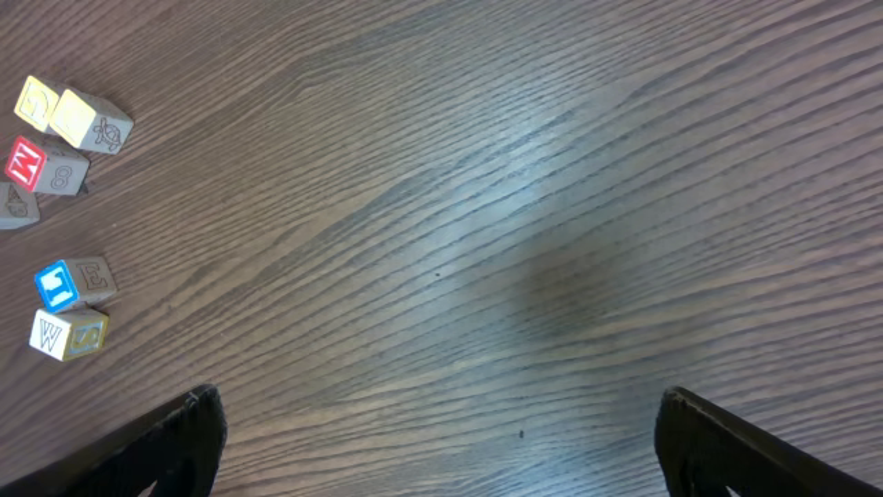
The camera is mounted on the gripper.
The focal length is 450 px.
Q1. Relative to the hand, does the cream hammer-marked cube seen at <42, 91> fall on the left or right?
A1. left

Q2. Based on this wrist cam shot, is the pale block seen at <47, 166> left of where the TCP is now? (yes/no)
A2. Yes

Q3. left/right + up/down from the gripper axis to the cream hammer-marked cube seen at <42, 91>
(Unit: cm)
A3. left: 27.0; up: 4.2

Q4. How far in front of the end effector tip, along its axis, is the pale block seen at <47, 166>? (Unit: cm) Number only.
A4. 23.0

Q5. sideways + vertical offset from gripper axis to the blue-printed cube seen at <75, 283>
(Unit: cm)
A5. left: 25.2; down: 7.9

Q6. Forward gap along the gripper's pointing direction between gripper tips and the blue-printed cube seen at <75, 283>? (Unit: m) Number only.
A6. 0.194

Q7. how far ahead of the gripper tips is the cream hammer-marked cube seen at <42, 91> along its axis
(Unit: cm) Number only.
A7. 24.3

